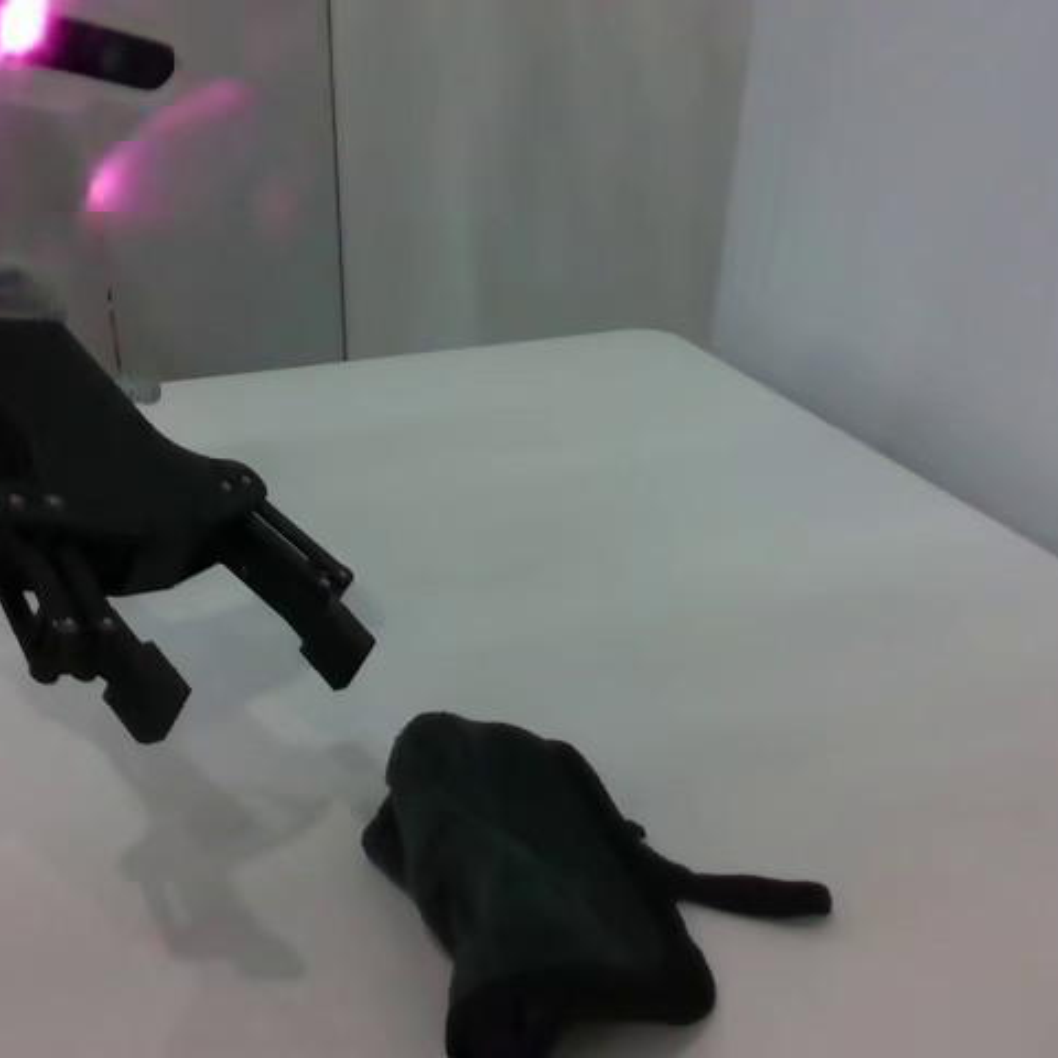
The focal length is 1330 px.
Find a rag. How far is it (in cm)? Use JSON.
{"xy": [545, 904], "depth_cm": 34.5}
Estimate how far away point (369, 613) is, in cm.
53.1
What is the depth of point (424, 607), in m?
0.536
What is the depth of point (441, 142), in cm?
155.6
